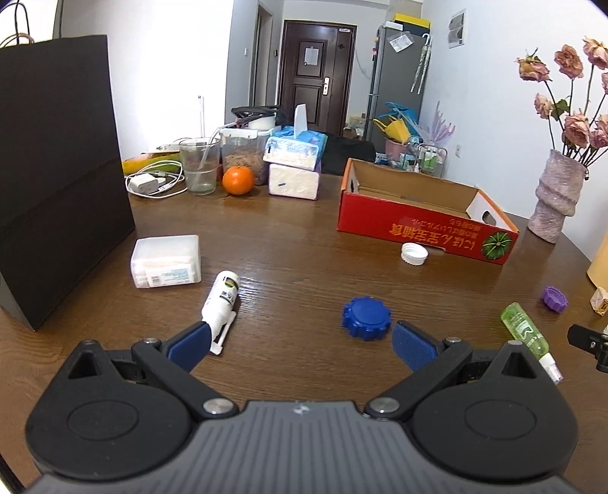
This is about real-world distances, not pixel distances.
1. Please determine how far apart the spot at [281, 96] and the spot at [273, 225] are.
That's roughly 458.7 centimeters.
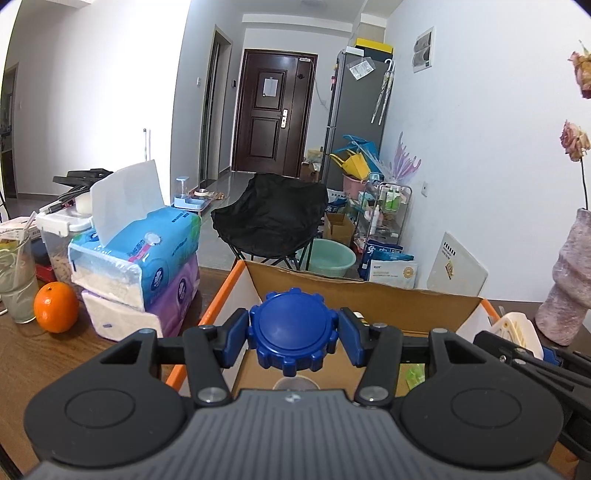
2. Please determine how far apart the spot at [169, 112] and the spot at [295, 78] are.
That's roughly 252.2 centimeters.
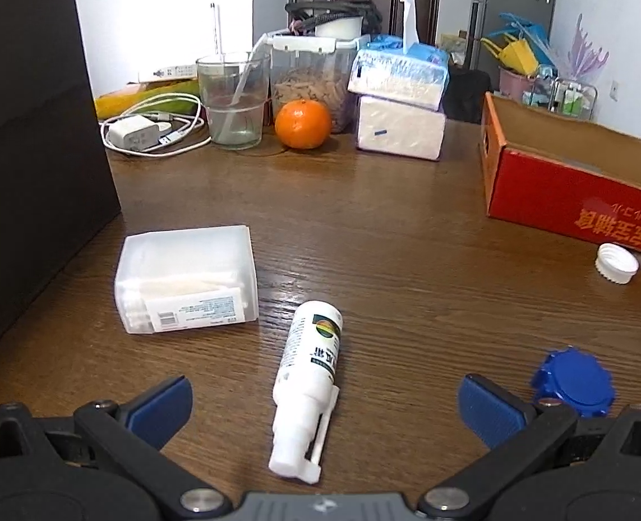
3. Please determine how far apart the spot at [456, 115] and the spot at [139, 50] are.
That's roughly 228.6 centimeters.
